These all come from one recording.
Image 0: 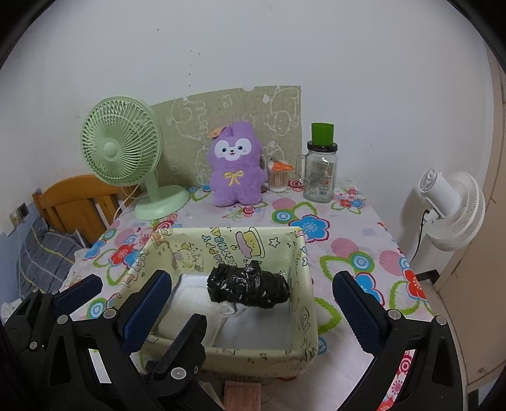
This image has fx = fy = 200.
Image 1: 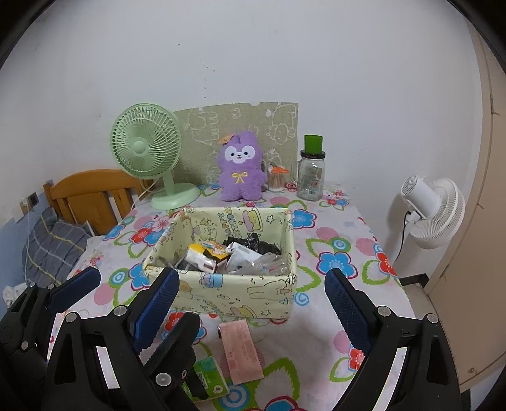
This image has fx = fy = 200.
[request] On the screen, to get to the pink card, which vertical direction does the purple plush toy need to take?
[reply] Down
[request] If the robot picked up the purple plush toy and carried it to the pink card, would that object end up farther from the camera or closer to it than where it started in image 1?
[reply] Closer
